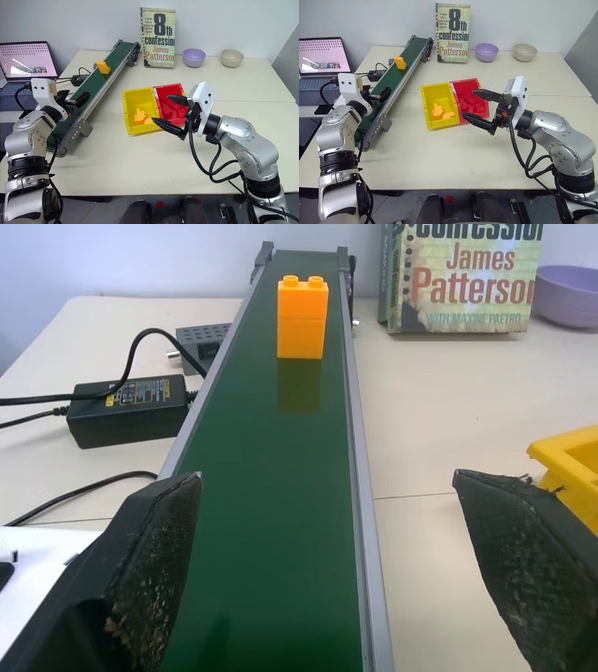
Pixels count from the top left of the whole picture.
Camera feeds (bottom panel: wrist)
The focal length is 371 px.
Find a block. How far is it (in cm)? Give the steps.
Location: (301, 317)
Edge pixels: (302, 281), (302, 358)
Size in the image = 358 - 281 = 77 px
Actual size: about 5.0 cm
Depth = focal length * actual size / size in the image = 371 * 5.0 / 77 = 24.1 cm
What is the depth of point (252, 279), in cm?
40.7
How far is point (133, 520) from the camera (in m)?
0.069
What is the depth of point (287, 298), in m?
0.228
